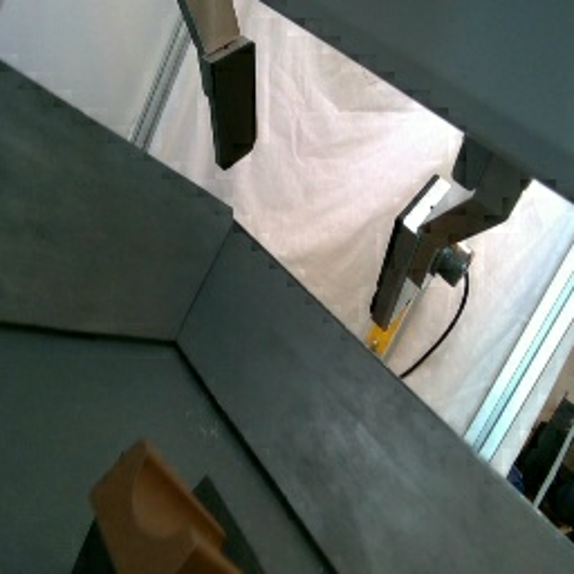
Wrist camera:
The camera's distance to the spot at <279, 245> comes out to 683 mm.
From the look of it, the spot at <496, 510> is 392 mm from the camera.
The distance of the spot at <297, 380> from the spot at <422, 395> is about 216 mm.
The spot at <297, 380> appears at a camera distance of 478 mm.
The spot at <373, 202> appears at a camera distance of 615 mm.
